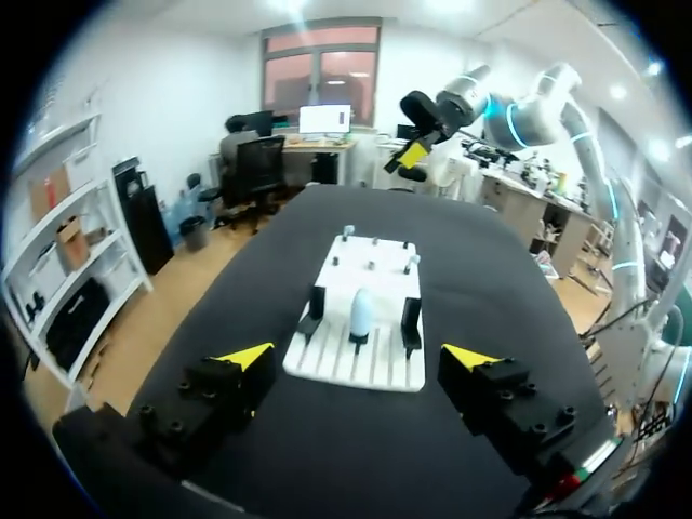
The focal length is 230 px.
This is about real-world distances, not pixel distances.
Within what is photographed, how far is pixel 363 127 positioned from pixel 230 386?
2847mm

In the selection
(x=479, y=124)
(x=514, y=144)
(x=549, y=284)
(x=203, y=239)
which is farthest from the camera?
(x=479, y=124)

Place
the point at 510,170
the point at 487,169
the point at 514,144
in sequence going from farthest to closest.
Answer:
the point at 510,170, the point at 487,169, the point at 514,144

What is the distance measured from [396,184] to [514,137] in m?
1.856

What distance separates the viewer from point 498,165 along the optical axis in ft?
4.871

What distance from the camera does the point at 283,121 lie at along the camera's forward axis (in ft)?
7.624

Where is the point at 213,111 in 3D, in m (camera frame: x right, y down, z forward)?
(-1.630, -1.742, 1.776)

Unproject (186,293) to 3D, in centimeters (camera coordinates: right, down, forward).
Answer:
(-115.9, 20.0, 123.1)

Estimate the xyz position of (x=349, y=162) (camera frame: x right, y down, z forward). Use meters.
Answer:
(-0.070, -1.099, 2.291)

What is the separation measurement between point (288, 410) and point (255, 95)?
11.252ft

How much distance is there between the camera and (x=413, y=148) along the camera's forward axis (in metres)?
0.301

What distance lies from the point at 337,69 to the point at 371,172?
4.736ft

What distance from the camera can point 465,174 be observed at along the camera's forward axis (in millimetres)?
1059

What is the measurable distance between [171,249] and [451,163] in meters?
2.207

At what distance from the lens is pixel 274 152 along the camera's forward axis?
5.371ft

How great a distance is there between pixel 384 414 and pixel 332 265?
9.81 inches

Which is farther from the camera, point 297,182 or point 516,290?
point 297,182

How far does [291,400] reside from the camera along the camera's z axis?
0.640ft

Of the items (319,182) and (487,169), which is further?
(319,182)

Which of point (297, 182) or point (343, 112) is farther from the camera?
point (297, 182)

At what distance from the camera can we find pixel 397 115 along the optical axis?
2.189 meters

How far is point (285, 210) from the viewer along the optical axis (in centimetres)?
57.5

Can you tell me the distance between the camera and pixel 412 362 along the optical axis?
236 mm
